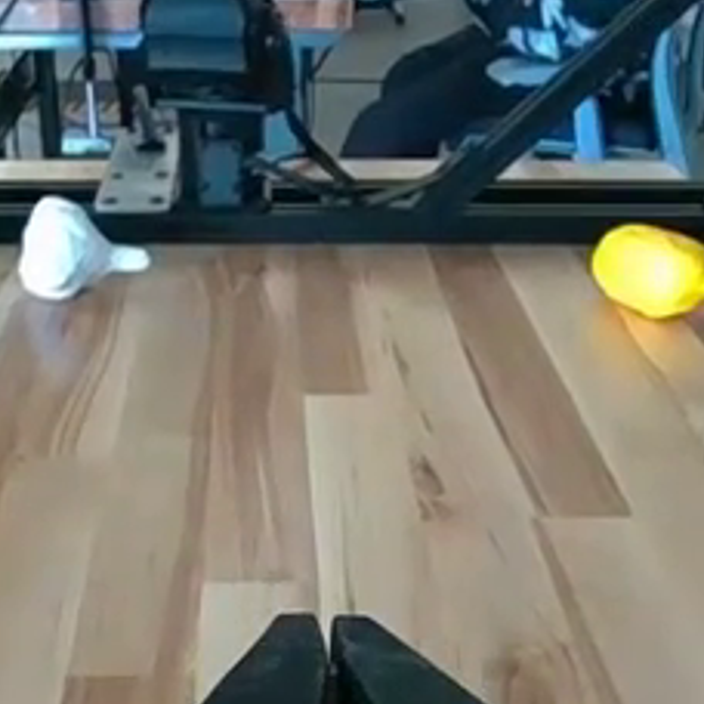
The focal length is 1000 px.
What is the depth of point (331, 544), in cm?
38.6
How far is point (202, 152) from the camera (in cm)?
63.4
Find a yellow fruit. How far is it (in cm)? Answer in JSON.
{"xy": [649, 264], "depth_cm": 53.5}
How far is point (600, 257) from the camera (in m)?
0.56
